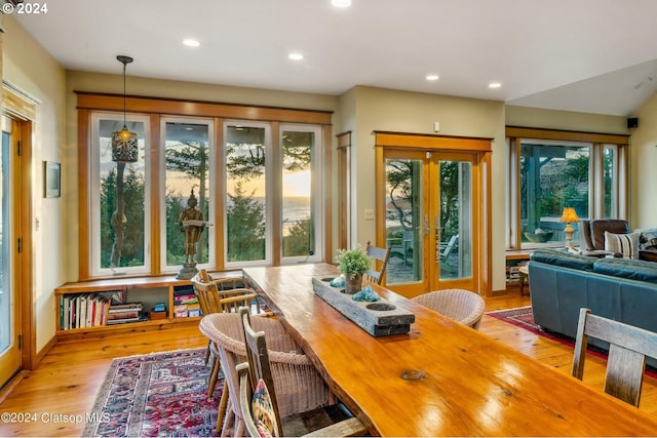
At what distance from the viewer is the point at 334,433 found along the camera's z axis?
40.9 inches

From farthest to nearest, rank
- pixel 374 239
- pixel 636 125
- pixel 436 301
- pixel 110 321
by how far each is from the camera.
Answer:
pixel 636 125
pixel 374 239
pixel 110 321
pixel 436 301

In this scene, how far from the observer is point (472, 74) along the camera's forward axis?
4.28m

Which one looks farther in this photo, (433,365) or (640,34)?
(640,34)

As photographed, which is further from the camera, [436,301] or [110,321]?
[110,321]

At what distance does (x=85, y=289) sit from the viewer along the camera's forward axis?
152 inches

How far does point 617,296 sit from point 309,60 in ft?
11.2

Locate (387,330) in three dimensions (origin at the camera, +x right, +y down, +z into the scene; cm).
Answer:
(25, 47, 162)

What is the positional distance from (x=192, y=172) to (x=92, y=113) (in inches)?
46.9

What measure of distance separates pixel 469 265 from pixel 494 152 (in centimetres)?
164

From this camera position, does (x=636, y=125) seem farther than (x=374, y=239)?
Yes

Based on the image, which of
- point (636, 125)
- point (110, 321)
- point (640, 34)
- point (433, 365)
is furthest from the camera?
point (636, 125)

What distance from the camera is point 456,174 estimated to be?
5395mm

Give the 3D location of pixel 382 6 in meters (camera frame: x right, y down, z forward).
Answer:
(0.39, -1.53, 2.76)

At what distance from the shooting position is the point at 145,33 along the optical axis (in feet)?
10.5

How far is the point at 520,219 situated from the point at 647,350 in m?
5.64

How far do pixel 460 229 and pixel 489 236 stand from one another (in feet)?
1.30

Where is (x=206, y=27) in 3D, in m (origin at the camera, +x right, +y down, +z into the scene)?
(-0.98, -1.55, 3.10)

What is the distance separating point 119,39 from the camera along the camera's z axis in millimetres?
3320

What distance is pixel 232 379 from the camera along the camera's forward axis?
5.13ft

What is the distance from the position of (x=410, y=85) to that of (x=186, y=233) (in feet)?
10.3

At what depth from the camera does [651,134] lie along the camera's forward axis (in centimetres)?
673

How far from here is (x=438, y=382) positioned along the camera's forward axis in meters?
1.21
